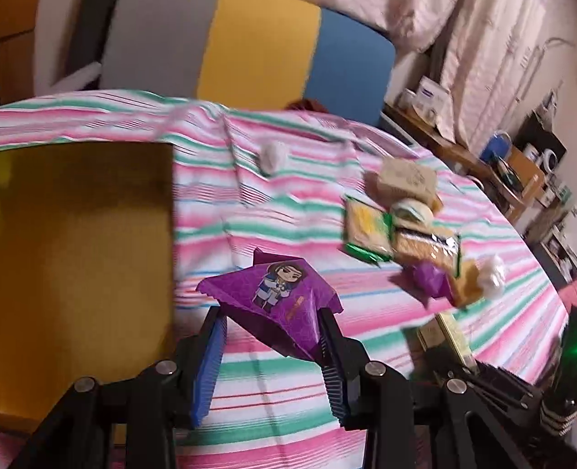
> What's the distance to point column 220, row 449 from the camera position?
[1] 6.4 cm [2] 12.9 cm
[2] 12.9 cm
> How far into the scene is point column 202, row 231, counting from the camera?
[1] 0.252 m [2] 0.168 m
[1] 0.252 m
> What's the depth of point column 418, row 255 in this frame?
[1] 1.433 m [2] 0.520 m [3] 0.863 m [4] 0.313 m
[4] 0.313 m
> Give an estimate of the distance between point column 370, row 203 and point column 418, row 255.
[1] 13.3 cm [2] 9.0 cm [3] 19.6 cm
[1] 13.3 cm
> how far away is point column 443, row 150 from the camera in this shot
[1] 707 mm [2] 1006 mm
[2] 1006 mm
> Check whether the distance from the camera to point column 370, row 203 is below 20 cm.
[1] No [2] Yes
[1] No
